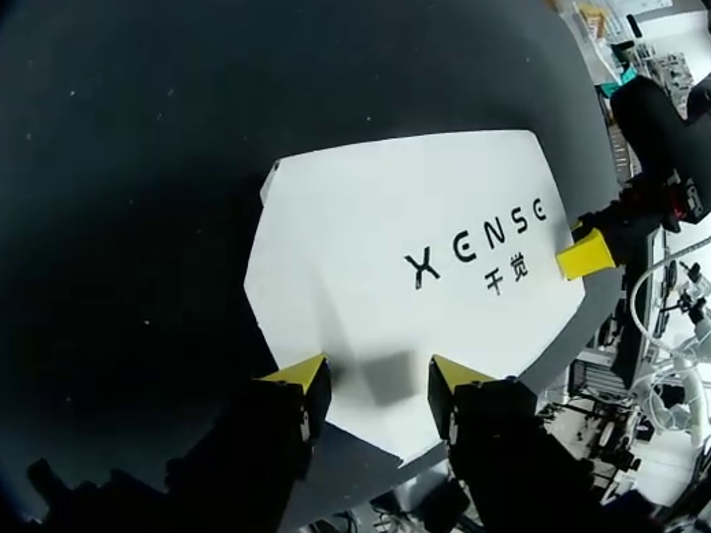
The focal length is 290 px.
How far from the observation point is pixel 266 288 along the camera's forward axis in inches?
5.39

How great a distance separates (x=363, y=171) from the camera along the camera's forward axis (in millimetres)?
135

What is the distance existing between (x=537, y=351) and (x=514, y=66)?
29.6 cm

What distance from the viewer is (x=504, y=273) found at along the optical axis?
157mm

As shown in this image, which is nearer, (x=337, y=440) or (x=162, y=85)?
(x=162, y=85)

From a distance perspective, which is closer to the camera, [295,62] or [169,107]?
[169,107]

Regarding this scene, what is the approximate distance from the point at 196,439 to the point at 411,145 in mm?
203

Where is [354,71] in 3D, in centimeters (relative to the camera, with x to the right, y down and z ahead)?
(-0.4, -12.4, 15.5)

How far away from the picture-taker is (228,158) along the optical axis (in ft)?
0.428

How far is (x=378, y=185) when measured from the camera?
0.136m

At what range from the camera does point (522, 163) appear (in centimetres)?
16.9

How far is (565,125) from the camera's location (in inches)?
10.93

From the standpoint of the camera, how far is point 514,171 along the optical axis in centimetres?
16.5

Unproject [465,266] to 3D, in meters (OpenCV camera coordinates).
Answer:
(0.059, 0.000, 0.148)

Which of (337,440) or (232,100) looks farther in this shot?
(337,440)

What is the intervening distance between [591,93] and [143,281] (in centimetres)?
71.7

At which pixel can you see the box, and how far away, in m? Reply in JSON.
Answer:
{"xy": [407, 247], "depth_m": 0.139}

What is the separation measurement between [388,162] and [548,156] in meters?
0.238
